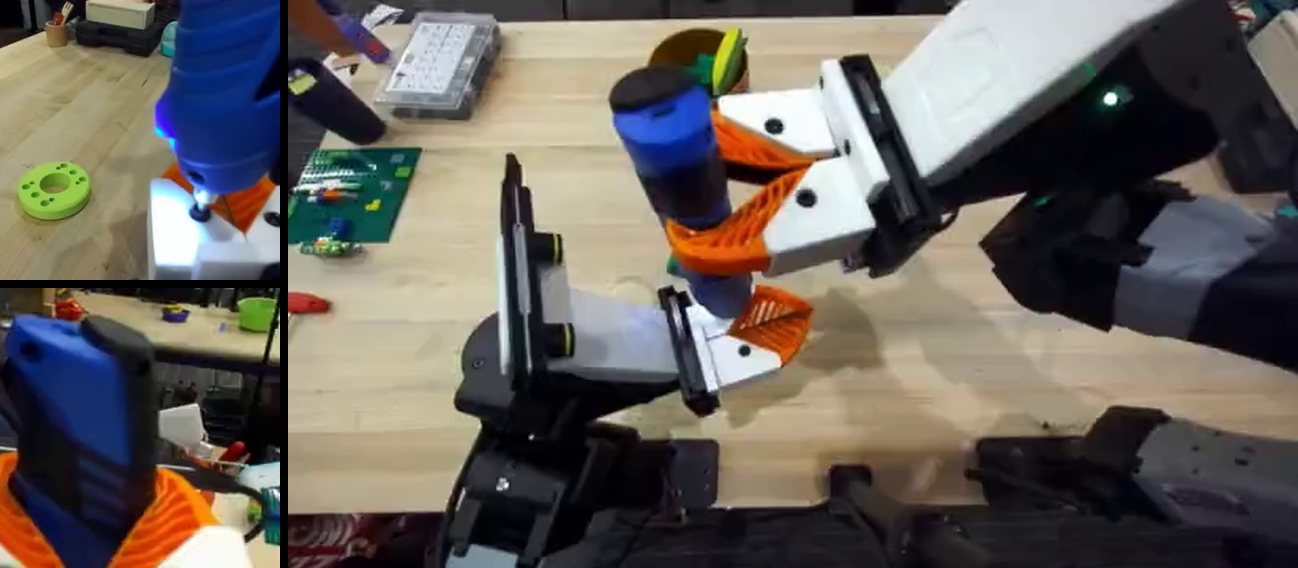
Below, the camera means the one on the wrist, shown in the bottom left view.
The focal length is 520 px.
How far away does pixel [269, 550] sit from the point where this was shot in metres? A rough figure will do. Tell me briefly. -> 0.7 metres.
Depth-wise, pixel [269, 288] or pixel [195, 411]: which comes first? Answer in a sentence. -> The nearer one is pixel [195, 411].
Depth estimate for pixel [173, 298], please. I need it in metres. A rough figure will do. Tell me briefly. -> Around 3.1 metres.
